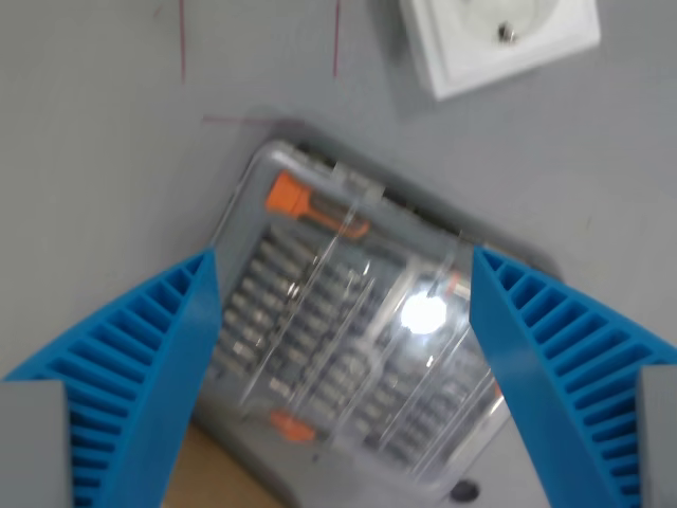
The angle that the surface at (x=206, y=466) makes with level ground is 87 deg.
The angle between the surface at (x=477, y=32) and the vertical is 29 deg.
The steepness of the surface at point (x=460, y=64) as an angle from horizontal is 3 deg.
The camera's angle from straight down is 23 deg.
